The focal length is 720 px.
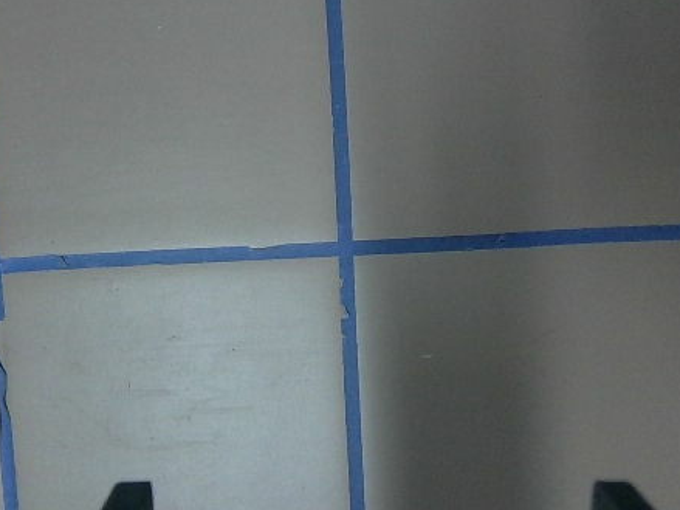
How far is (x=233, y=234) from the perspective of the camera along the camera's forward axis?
478 mm

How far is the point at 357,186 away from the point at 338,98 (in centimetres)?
5.9

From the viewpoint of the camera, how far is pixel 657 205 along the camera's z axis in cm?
47.1

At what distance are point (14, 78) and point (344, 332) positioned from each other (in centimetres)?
28.0

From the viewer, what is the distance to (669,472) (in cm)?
48.7

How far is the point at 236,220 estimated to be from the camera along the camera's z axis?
1.566ft

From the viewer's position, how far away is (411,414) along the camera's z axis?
1.597 feet

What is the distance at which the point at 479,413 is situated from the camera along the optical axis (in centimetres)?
48.6

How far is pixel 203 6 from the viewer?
1.526ft

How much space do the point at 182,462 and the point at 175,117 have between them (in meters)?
0.236

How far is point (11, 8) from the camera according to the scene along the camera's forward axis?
1.533ft

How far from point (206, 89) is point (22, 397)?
0.248 metres

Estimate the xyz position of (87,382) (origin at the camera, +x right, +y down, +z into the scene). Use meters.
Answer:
(-0.174, 0.087, 0.489)

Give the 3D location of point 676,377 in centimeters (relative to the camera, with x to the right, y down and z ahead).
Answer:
(22.1, 8.0, 48.1)

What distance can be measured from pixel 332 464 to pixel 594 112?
0.290 meters

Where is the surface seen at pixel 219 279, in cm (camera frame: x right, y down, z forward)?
(-8.2, 1.7, 48.1)

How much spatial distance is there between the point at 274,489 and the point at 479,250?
0.213 metres

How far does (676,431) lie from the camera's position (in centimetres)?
48.5
